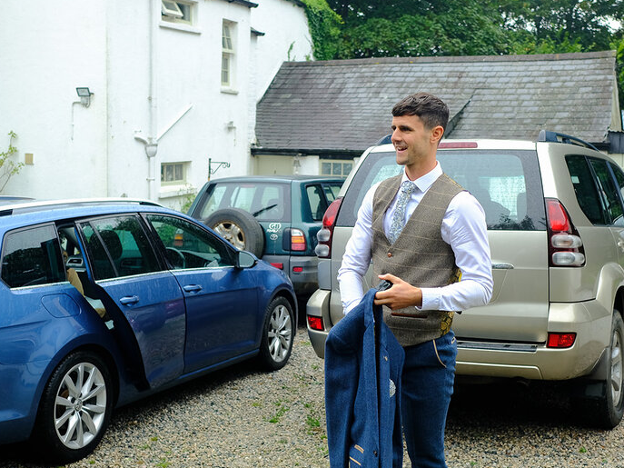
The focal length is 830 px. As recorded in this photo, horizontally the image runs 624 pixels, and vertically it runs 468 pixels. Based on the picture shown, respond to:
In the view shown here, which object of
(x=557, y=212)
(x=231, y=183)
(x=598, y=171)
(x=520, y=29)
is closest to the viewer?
(x=557, y=212)

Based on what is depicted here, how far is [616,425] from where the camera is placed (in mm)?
5798

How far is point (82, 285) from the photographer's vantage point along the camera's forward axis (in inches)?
210

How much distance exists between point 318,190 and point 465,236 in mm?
7339

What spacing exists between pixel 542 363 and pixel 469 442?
34.6 inches

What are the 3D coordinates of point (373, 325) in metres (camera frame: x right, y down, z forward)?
(0.23, 0.34, 3.04)

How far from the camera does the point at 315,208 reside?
10127mm

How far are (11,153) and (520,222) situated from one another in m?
13.5

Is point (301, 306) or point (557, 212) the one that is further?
point (301, 306)

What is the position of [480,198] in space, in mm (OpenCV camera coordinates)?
(1105, -232, 5353)

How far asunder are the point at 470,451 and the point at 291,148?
1544 cm

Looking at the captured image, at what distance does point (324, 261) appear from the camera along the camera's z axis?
5.79 metres

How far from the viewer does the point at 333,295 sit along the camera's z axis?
5.69 m

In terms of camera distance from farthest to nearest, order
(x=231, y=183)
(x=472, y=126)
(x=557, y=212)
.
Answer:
1. (x=472, y=126)
2. (x=231, y=183)
3. (x=557, y=212)

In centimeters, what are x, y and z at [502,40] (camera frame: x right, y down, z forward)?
(766, -778, 3282)

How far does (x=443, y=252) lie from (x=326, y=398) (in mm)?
745

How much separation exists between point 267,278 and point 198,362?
131 centimetres

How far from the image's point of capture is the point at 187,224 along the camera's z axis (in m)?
6.83

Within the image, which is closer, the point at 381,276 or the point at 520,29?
the point at 381,276

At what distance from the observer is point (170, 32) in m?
17.3

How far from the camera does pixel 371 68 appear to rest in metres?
22.1

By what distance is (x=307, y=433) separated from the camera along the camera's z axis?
5.77 m

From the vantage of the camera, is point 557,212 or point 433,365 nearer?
point 433,365
